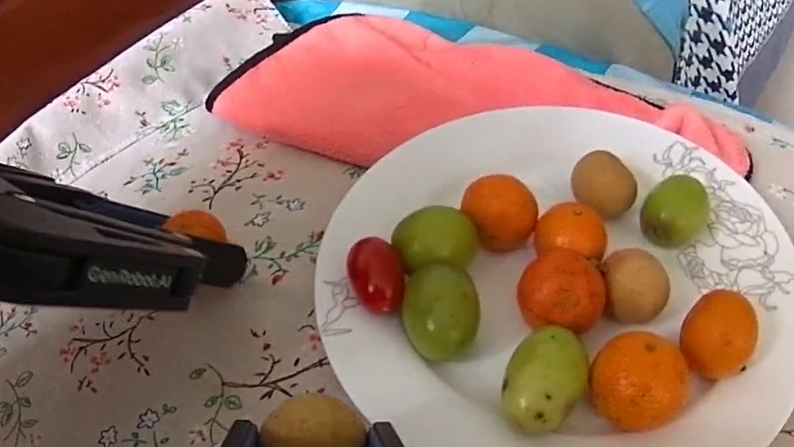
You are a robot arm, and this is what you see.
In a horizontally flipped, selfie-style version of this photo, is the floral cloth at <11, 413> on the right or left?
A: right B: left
A
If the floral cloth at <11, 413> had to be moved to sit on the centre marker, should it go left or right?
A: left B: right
B
